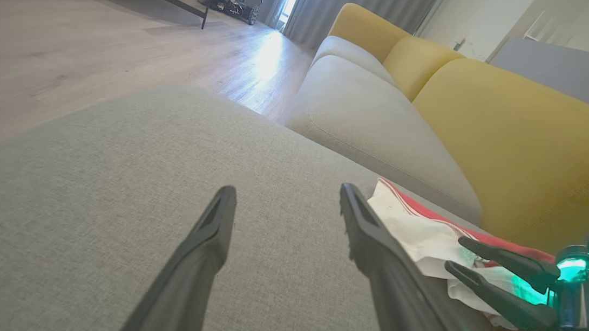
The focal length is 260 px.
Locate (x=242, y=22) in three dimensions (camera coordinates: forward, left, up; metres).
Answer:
(2.891, 0.576, 1.582)

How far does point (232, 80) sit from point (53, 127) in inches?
51.68

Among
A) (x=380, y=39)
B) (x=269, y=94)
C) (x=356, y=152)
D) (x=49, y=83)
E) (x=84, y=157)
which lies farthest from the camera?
(x=380, y=39)

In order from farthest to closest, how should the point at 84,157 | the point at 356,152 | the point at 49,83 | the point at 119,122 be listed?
the point at 49,83 > the point at 356,152 > the point at 119,122 > the point at 84,157

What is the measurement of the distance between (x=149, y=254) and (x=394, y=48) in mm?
2749

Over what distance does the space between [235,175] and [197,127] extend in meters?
0.096

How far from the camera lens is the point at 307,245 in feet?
0.811

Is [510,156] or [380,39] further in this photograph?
[380,39]

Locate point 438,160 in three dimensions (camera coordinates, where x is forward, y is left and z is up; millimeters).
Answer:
(737, -398, 14)

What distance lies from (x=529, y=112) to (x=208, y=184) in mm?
933

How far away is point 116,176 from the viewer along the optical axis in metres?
0.221

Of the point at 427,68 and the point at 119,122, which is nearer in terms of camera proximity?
the point at 119,122

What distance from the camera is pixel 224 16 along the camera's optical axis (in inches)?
106.62

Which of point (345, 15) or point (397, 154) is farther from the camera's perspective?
point (345, 15)

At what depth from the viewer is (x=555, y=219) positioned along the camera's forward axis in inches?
23.17

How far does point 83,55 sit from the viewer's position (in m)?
1.013

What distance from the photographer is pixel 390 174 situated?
24.75 inches

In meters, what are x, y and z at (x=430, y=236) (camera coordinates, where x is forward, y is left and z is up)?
(0.293, -0.151, -0.080)

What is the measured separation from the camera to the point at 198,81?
50.29 inches

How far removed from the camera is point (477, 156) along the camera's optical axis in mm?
859

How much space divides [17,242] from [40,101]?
853mm

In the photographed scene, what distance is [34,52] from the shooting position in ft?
2.921

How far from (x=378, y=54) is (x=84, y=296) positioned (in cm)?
286.7
